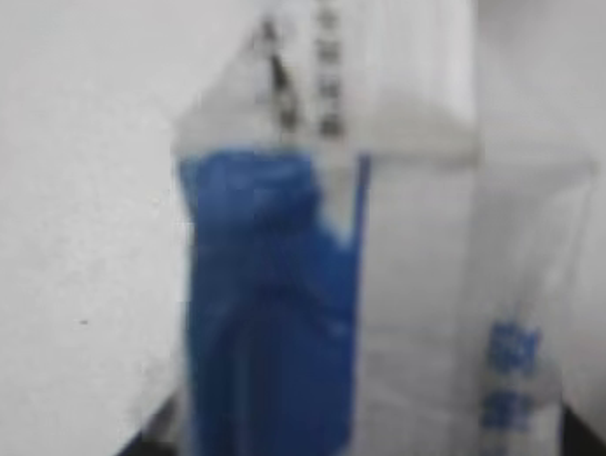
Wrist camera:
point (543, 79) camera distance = 137 mm
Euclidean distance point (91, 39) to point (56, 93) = 10 mm
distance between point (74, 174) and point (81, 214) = 7 mm
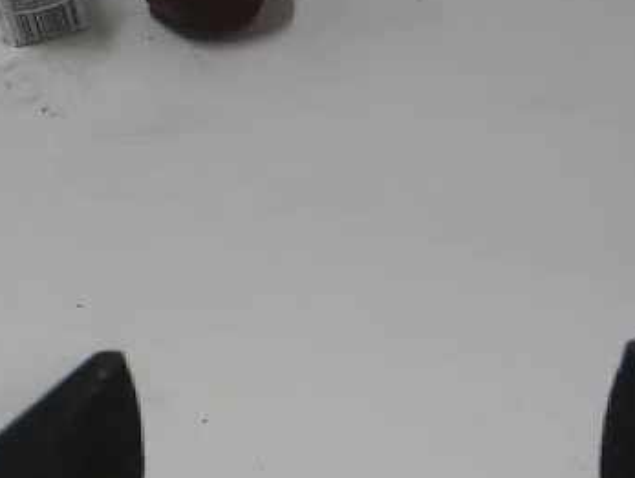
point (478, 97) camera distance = 443 mm
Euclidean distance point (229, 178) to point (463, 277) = 119 mm
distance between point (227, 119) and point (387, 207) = 97 mm
